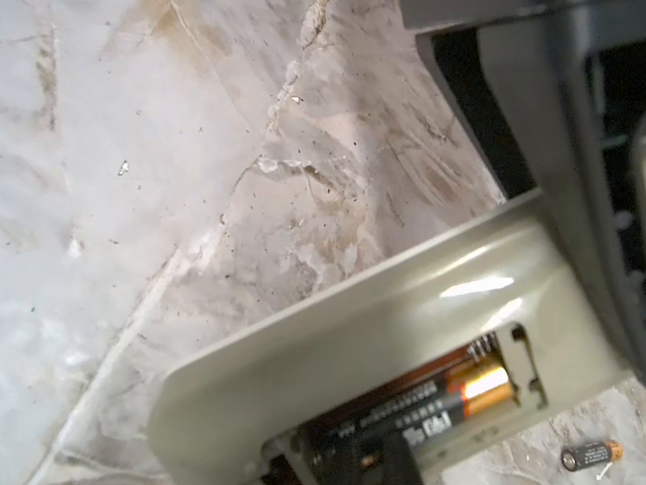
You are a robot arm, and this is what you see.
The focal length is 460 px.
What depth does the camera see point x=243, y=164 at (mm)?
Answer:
200
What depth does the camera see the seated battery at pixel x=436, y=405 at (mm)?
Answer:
95
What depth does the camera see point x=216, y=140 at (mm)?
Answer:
196
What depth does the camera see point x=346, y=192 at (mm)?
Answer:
220
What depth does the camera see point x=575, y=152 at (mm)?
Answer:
59
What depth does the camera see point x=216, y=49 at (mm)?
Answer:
204
